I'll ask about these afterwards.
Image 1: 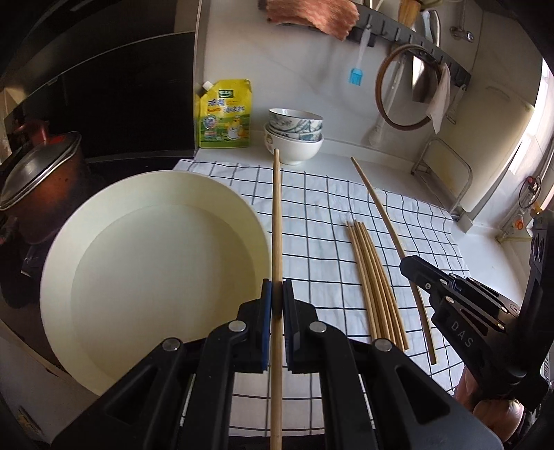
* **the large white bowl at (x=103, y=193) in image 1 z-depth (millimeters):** 225
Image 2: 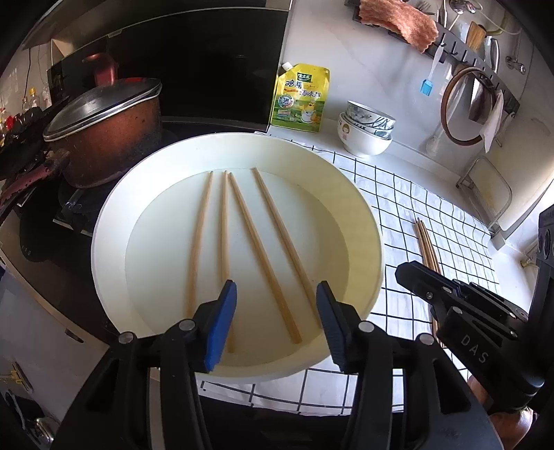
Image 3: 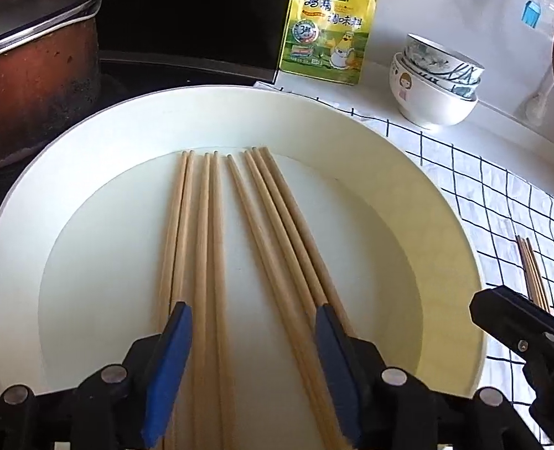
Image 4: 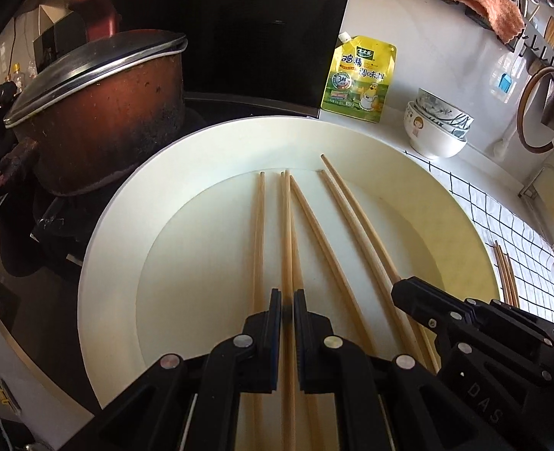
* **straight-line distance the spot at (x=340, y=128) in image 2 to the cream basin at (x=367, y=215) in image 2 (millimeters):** 300
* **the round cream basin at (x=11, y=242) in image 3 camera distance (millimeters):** 148
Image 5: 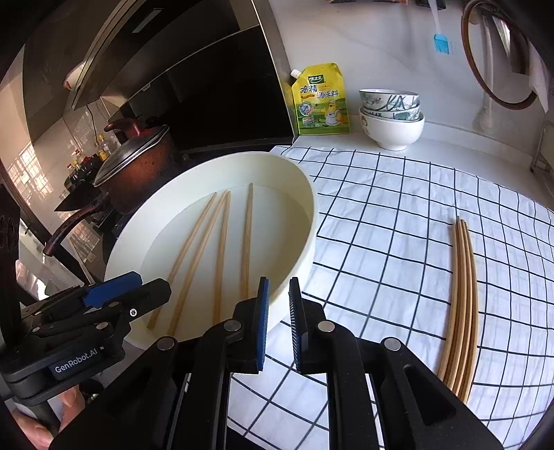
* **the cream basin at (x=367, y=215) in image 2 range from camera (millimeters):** 219
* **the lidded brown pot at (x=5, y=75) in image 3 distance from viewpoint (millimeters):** 142
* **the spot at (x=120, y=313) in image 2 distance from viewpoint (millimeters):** 128
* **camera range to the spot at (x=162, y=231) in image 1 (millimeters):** 264
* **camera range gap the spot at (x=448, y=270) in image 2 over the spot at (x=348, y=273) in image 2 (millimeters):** 64
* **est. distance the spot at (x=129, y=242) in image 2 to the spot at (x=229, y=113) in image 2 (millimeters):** 377
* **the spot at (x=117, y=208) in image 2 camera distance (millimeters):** 181
